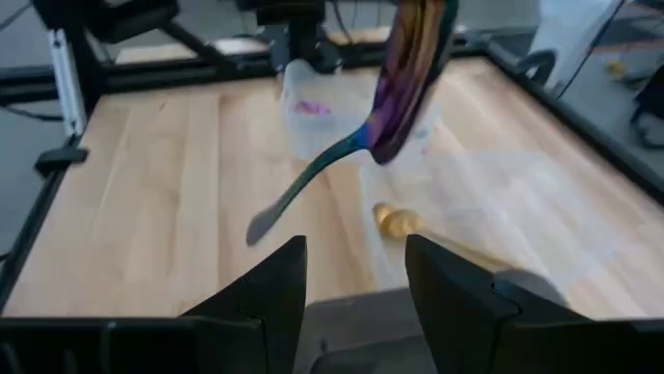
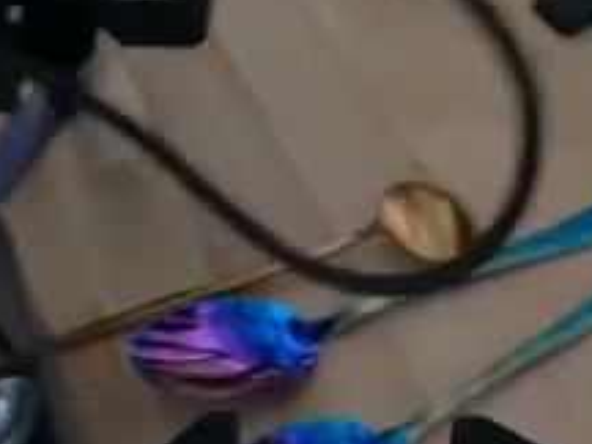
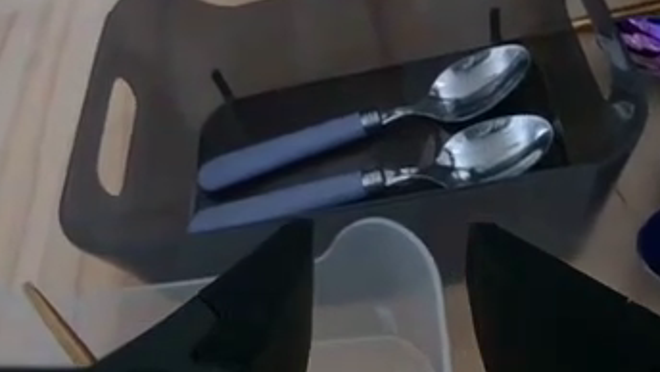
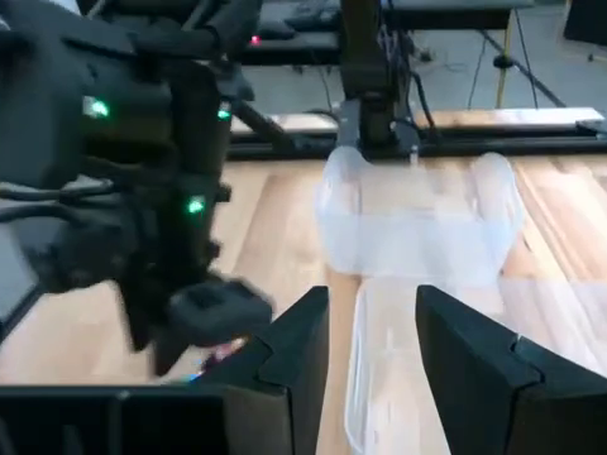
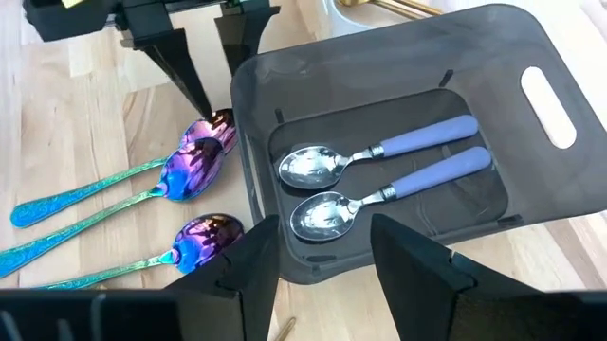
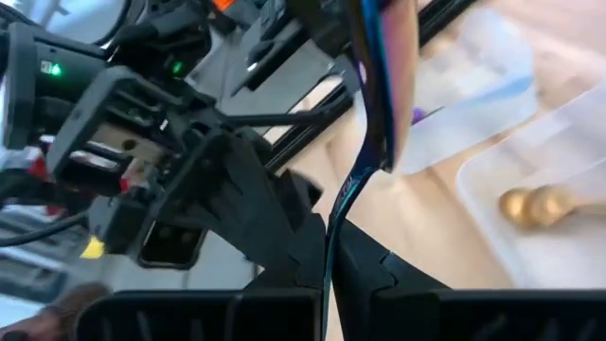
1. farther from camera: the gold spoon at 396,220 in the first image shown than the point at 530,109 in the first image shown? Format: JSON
{"answer": false}
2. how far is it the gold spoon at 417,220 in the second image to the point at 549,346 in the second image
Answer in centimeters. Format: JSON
{"answer_cm": 6.6}
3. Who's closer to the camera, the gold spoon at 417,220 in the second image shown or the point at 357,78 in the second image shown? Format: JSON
{"answer": "gold spoon at 417,220 in the second image shown"}
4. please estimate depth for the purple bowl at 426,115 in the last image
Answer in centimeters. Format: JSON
{"answer_cm": 46.3}
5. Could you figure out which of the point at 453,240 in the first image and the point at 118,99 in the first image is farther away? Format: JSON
{"answer": "point at 118,99 in the first image"}
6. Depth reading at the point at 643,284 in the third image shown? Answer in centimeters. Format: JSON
{"answer_cm": 23.0}
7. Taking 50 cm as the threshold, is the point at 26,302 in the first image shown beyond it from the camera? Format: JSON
{"answer": false}
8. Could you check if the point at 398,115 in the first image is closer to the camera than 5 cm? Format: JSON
{"answer": false}
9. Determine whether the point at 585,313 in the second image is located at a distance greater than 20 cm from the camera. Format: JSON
{"answer": true}
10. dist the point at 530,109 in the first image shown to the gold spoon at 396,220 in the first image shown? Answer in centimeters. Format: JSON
{"answer_cm": 38.0}
